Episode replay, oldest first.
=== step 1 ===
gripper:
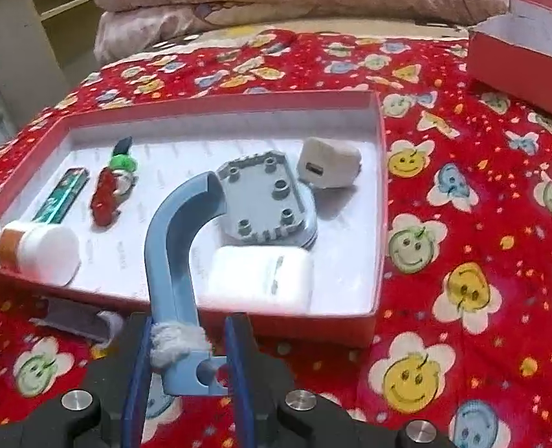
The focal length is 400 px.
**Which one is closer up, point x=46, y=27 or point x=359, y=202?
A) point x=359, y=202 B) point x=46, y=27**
A)

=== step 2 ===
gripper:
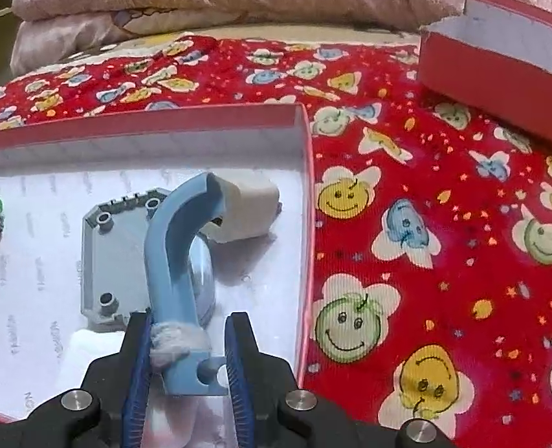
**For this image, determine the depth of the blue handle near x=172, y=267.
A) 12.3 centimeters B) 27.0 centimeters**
A)

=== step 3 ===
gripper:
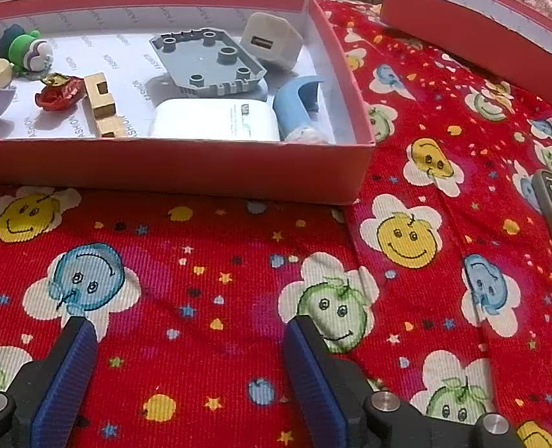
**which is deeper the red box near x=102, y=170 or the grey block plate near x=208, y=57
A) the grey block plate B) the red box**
A)

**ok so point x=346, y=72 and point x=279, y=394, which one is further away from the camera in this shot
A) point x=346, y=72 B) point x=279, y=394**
A)

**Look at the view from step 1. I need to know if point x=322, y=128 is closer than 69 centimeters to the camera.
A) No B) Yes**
B)

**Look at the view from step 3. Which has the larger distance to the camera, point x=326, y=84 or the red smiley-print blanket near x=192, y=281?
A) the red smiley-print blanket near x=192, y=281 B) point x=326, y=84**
B)

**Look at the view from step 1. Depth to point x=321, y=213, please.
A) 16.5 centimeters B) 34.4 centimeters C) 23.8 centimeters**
C)

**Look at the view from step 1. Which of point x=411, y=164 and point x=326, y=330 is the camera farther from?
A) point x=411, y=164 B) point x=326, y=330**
A)

